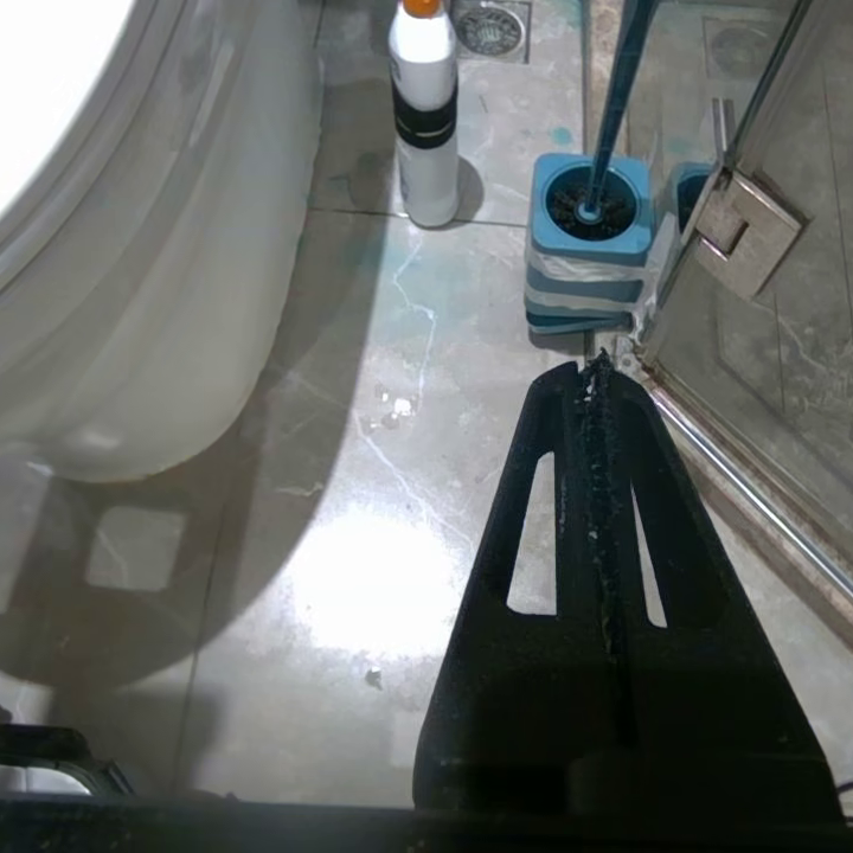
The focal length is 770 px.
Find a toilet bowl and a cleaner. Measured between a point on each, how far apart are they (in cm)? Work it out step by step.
Toilet bowl: pixel (30, 164), depth ≈ 31.9 cm
Cleaner: pixel (425, 75), depth ≈ 62.9 cm
Gap across the image ≈ 22.3 cm
Depth gap = 62.9 - 31.9 = 31.0 cm
Total distance = sqrt(gap across the image^2 + depth gap^2) = sqrt(22.3^2 + 31.0^2) = 38.2 cm
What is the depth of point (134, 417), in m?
0.621
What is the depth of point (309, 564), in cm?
69.5
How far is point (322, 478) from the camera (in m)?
0.723
